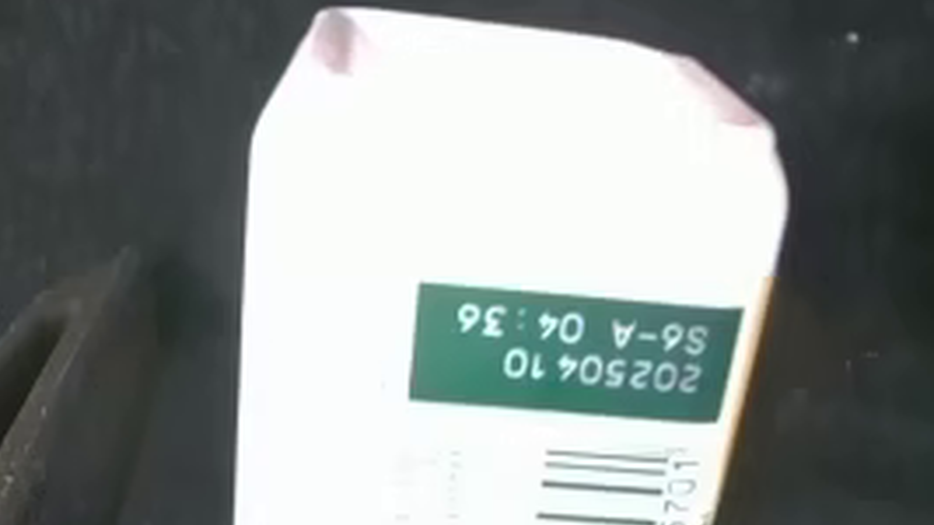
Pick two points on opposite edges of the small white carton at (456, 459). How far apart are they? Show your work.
Physical size ≈ 3.9 cm
Edge pixels: (236, 448), (725, 474)
Size in pixels = √((725 - 236)² + (474 - 448)²) = 490 px
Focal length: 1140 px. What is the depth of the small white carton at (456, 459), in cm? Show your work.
Distance from the camera = focal length · physical size / size in pixels = 1140 · 3.9 / 490 = 9.1 cm
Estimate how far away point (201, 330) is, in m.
0.12
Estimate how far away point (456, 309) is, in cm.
8.3
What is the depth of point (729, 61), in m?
0.11
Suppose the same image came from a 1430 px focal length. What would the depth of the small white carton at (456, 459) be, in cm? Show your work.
Distance from the camera = focal length · physical size / size in pixels = 1430 · 3.9 / 490 = 11.4 cm
